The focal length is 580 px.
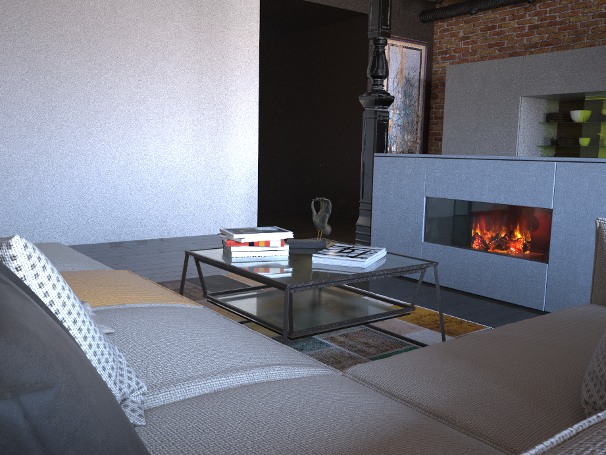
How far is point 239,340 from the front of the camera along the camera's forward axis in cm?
138

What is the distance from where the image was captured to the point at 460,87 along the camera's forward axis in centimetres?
629

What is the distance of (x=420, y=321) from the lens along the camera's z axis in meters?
2.93

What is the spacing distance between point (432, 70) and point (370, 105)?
348cm

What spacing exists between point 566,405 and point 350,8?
20.2ft

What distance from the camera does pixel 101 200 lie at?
5.13 meters

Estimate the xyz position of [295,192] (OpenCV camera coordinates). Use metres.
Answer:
(-0.11, -0.48, 8.12)

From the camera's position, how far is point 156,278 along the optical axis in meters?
3.82

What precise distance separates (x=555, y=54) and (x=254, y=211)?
3.25 meters

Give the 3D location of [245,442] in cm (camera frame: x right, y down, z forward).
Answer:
(-8, 32, 86)

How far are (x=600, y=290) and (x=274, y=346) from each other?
1.16m

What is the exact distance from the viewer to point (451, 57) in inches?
285

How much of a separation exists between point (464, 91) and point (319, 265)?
15.1ft

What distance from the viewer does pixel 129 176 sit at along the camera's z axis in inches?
207

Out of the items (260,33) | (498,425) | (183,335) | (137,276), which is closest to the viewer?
(498,425)

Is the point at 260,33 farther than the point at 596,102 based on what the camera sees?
Yes

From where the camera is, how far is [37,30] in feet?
15.3

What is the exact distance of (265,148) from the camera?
28.4 ft

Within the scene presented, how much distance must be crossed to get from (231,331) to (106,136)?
408 cm

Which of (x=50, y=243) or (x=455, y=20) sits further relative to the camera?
(x=455, y=20)

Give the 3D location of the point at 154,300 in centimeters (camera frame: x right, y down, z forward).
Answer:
(-45, 22, 177)

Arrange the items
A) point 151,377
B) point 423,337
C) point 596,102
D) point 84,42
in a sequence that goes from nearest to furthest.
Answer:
point 151,377 < point 423,337 < point 84,42 < point 596,102

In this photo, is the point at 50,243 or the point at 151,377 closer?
the point at 151,377
